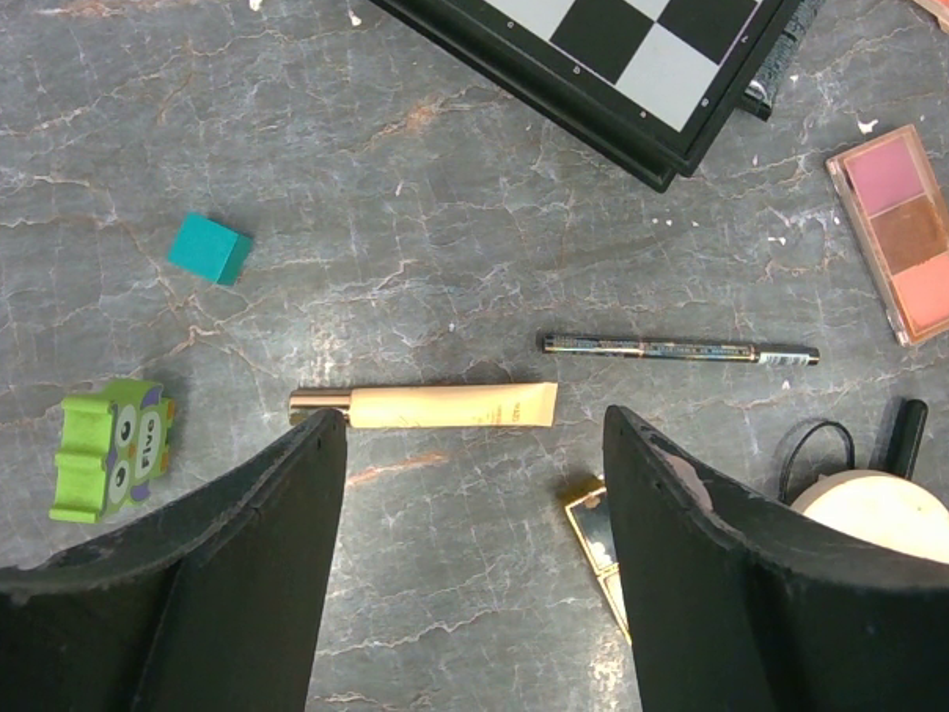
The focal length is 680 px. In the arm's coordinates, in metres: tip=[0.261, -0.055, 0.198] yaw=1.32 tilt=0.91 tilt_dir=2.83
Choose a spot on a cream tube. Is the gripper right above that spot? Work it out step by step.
Cream tube: at (432, 407)
Going straight down, the gripper lands at: (450, 386)
Gap right in the image: about -0.009 m
Gap up in the image: about -0.010 m
Image right, in the arm's axes = (cos(yaw), sin(yaw)) = (cos(1.32), sin(1.32)) = (0.248, 0.969)
Image up, in the arm's axes = (-sin(yaw), cos(yaw)) = (-0.969, 0.248)
Move = gap right * image right + gap up * image up = -0.009 * (0.248, 0.969) + (-0.010) * (-0.969, 0.248) = (0.007, -0.011) m
Goal = tip + move = (0.261, -0.055) + (0.007, -0.011) = (0.268, -0.066) m
Distance to move = sqrt(0.007^2 + (-0.011)^2) = 0.013 m
Lined up (within 0.02 m)? 0.013 < 0.02, so yes
